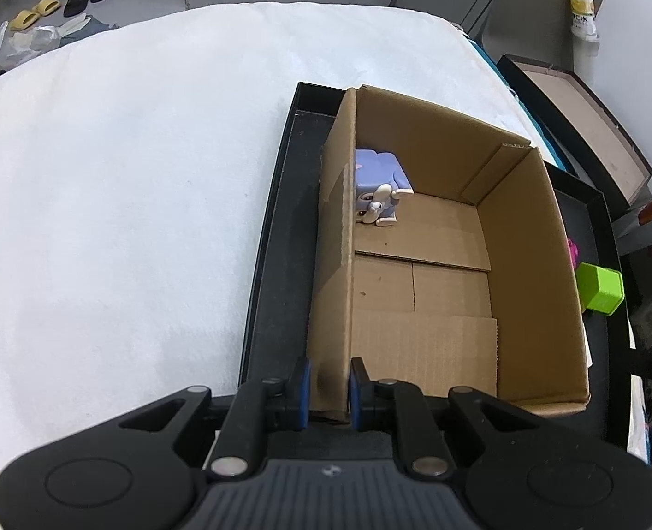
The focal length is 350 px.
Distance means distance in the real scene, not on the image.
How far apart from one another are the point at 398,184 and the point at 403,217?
4.4cm

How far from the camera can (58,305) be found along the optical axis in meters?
0.198

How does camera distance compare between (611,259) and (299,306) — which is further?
(611,259)

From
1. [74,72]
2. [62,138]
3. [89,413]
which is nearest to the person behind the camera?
[89,413]

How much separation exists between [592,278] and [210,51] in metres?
0.486

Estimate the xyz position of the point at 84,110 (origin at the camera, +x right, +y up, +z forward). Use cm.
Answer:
(-24.6, 16.2, 26.1)

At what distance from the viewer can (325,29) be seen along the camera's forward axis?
0.381m

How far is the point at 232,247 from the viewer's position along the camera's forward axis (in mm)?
246

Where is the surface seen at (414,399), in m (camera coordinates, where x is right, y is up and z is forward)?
(0.024, -0.036, 0.087)

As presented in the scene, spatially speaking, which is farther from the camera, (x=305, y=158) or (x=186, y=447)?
(x=305, y=158)

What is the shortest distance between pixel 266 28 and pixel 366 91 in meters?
0.265

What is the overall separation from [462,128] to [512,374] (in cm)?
18.2

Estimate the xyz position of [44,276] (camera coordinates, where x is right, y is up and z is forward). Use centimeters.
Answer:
(-22.0, -0.5, 20.2)

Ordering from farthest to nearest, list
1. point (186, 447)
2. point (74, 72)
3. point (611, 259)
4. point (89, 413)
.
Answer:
point (611, 259) → point (74, 72) → point (89, 413) → point (186, 447)

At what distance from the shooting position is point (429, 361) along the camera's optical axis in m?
0.233

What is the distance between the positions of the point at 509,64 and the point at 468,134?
0.435 metres

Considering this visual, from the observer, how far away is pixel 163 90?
288 millimetres

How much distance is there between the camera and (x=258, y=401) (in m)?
0.086

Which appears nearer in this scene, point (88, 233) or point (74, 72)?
point (88, 233)

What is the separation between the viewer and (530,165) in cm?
22.4

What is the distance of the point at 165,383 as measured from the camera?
0.200 m

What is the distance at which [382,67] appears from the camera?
14.64 inches

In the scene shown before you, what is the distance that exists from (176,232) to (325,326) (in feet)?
0.485
